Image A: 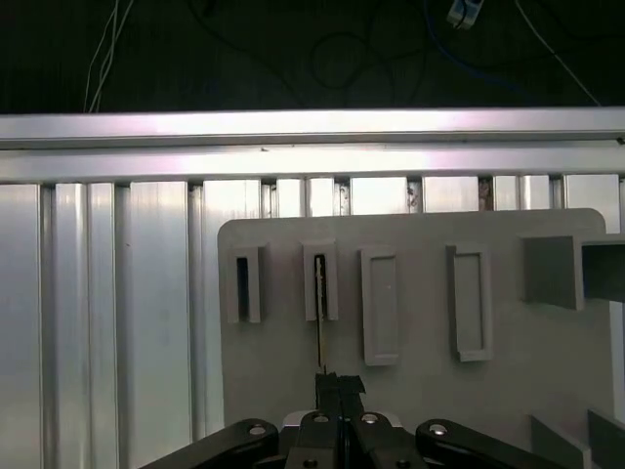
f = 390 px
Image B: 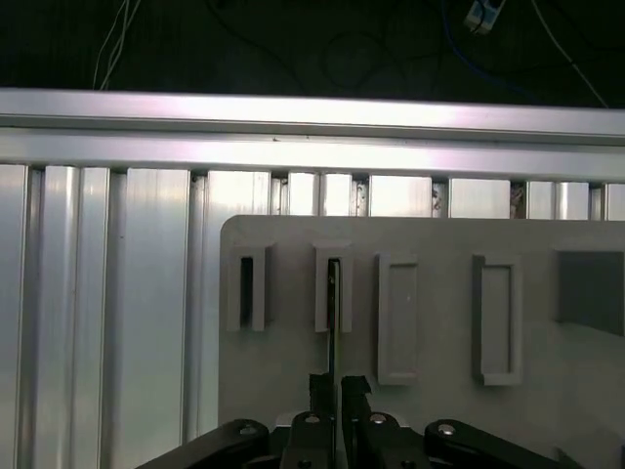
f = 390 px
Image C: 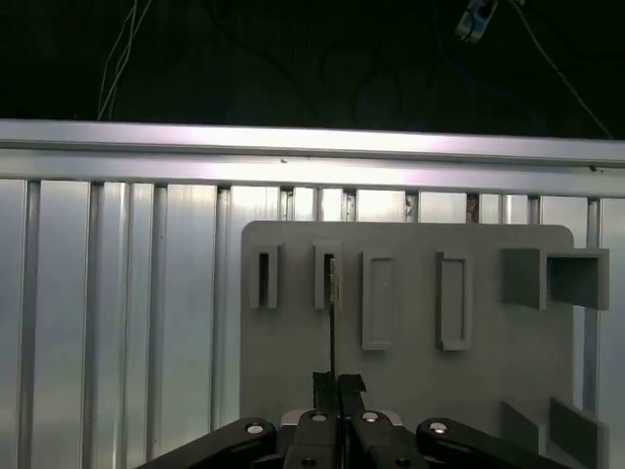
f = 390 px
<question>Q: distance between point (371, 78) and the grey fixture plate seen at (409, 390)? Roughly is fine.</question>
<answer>100 cm</answer>
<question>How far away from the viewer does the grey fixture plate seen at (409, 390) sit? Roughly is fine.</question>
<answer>24 cm</answer>
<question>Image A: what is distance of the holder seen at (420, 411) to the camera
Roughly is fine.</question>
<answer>20 cm</answer>
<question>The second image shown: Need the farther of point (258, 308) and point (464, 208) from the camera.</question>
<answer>point (464, 208)</answer>
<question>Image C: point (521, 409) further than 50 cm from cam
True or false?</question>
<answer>false</answer>
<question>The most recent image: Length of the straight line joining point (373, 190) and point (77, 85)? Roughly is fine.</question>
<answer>114 cm</answer>
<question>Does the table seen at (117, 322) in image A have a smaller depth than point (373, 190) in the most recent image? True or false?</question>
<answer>true</answer>
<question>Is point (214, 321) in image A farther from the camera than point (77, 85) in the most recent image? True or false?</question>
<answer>false</answer>
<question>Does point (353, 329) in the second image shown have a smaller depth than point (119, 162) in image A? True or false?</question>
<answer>true</answer>
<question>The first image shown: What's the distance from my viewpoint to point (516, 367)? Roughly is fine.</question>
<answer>20 cm</answer>
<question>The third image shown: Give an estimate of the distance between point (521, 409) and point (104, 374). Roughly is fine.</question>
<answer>26 cm</answer>
